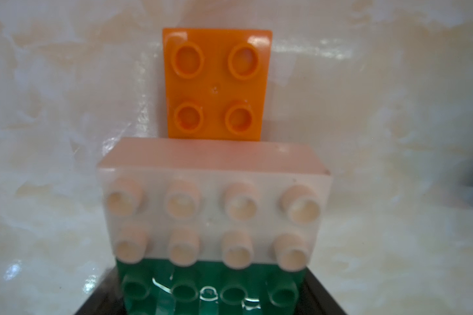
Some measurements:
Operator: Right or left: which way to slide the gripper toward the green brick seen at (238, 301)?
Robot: right
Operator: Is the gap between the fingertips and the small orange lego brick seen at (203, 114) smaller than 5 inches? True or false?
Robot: true
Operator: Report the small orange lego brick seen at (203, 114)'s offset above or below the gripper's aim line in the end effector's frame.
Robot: up by 2.5 inches
